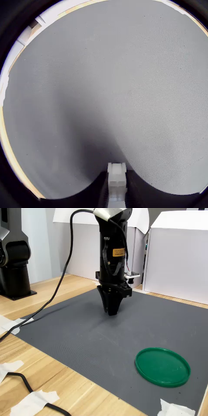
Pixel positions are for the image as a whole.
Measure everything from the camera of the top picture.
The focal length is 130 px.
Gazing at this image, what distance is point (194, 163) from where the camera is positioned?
64 mm

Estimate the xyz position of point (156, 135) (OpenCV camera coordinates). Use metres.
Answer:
(0.034, 0.020, 0.073)

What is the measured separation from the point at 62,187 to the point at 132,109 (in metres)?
0.100

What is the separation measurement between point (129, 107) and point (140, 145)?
2.6 cm

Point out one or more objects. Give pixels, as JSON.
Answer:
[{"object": "white terminal", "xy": [117, 176]}]

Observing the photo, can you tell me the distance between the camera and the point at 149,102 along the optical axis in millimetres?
75

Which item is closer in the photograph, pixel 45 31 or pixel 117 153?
pixel 117 153

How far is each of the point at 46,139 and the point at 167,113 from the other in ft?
0.303

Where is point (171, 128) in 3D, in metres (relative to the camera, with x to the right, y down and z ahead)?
(0.045, 0.016, 0.072)

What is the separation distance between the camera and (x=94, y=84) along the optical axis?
0.263 feet

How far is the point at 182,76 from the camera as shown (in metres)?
0.073

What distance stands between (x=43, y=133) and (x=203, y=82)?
14.6cm

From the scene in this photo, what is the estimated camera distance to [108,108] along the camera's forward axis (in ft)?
0.255

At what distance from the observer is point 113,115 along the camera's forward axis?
7.7 centimetres

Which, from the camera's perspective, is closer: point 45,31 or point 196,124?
point 196,124

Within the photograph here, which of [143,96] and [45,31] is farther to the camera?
[45,31]

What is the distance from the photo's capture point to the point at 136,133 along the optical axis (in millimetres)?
75

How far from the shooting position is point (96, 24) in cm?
8.5
